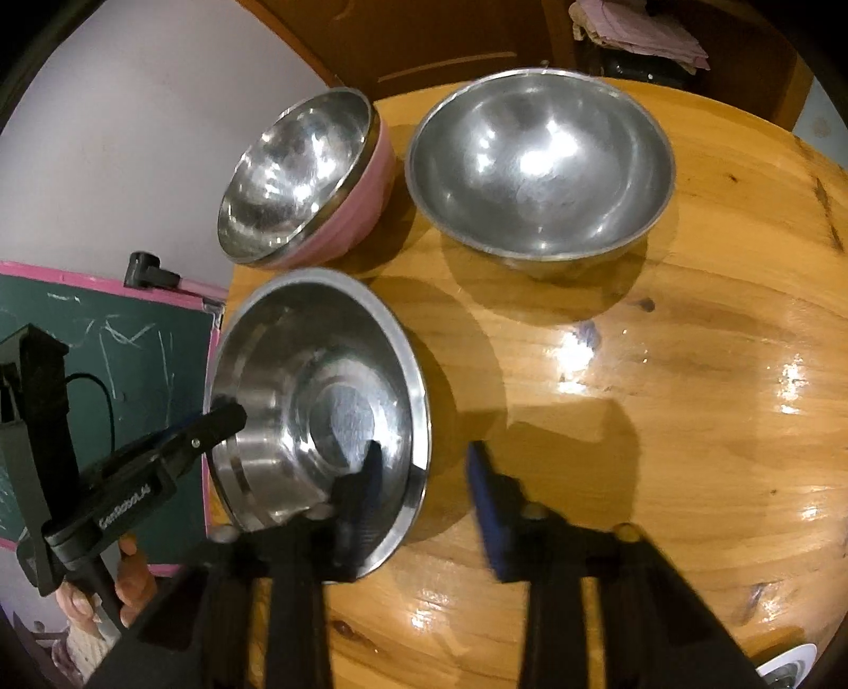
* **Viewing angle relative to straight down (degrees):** 25°
